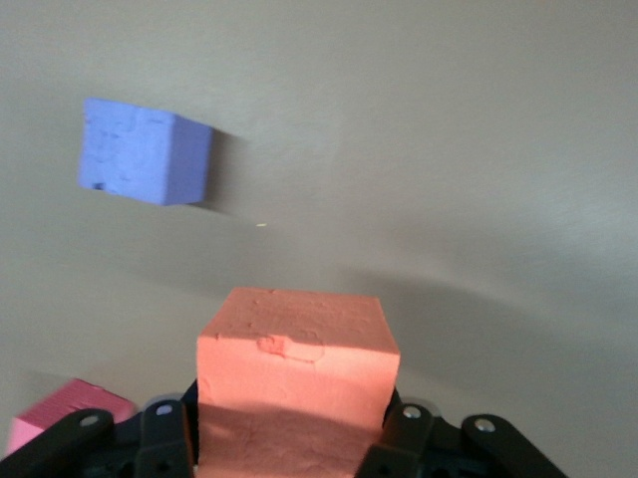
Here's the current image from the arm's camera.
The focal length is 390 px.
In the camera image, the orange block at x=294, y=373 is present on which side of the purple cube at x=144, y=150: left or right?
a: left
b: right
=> b
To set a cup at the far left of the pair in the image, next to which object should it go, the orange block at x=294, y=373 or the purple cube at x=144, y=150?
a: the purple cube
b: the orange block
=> a
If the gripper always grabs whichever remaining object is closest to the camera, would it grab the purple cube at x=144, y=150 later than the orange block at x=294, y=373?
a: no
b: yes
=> b
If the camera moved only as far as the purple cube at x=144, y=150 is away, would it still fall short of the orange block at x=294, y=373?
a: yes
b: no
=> b
